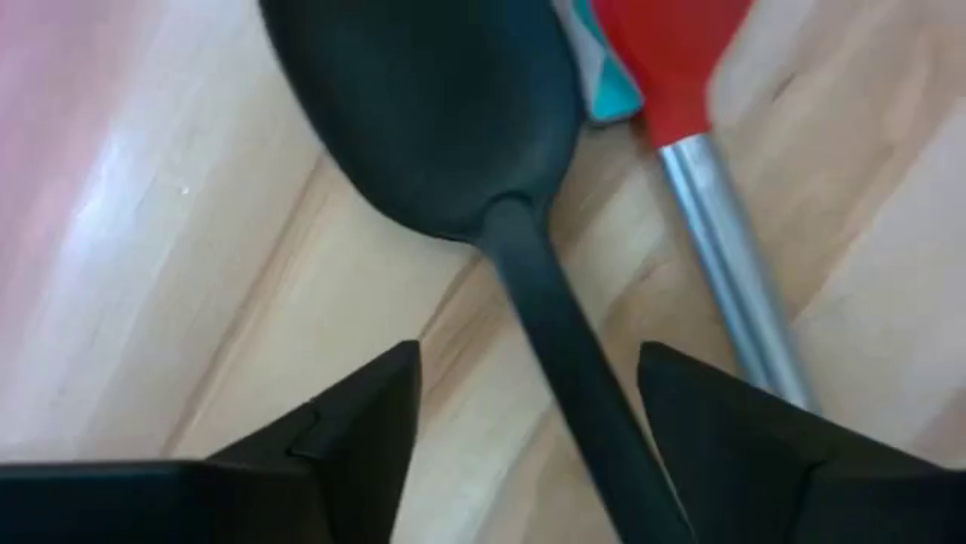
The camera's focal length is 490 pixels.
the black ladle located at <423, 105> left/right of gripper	Left
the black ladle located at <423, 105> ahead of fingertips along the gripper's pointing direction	0.040m
